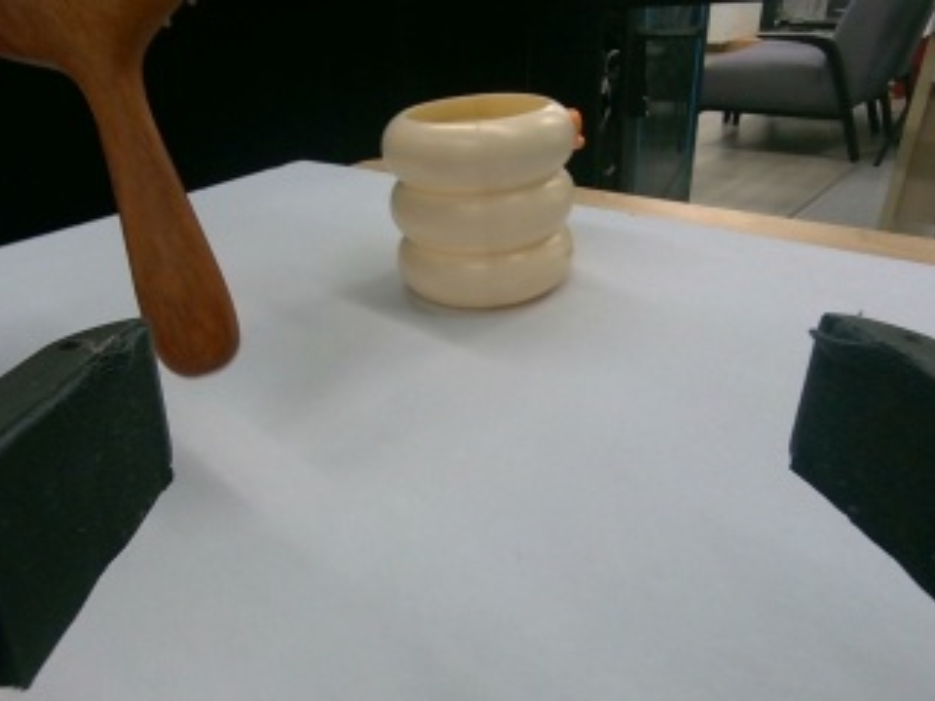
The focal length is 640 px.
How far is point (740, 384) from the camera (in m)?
0.27
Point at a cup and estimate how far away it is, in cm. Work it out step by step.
Location: (483, 197)
Opposite edges: (392, 201), (571, 201)
Span in the image = 571 − 392 = 179 px
True span ≈ 9.5 cm
Depth = focal length × true span / span in the image = 640 × 9.5 / 179 = 34.0 cm
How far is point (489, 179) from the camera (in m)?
0.31
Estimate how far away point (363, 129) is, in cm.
111.0
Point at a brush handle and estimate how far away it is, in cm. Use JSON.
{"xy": [159, 246], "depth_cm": 20.1}
